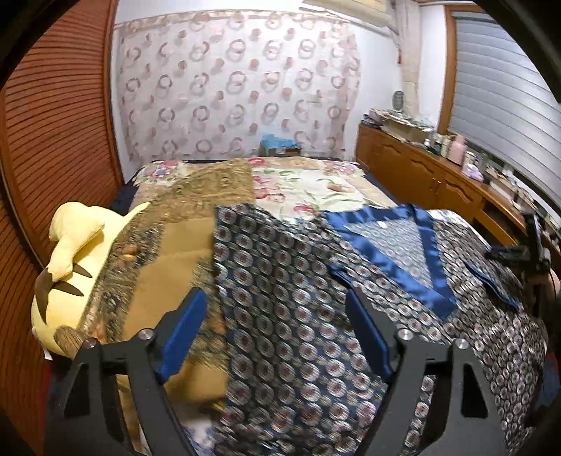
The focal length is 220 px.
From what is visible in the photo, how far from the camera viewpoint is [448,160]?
1.163 m

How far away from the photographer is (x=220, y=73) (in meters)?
1.377

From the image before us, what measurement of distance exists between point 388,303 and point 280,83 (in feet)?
6.252

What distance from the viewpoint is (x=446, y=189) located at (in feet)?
3.410

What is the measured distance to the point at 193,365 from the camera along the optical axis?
0.395 ft

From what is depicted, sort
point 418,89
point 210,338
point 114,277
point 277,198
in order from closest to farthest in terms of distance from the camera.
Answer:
1. point 210,338
2. point 114,277
3. point 277,198
4. point 418,89

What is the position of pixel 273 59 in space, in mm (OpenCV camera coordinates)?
(-16, -1486, 1375)

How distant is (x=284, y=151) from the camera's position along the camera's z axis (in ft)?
5.512

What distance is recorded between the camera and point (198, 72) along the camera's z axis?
52.39 inches

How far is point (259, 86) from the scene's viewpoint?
1.513 m

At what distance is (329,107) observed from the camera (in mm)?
1689

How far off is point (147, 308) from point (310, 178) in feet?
3.411

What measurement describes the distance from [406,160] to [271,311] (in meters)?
1.680

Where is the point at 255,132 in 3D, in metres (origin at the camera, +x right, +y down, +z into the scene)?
(-0.178, -0.920, 1.756)

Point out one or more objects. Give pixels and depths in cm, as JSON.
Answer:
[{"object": "patterned garment", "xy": [315, 315], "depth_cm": 19.6}]

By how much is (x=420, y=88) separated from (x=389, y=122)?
1.965 feet

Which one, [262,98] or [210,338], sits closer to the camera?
[210,338]

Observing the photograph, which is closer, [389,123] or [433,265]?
[433,265]
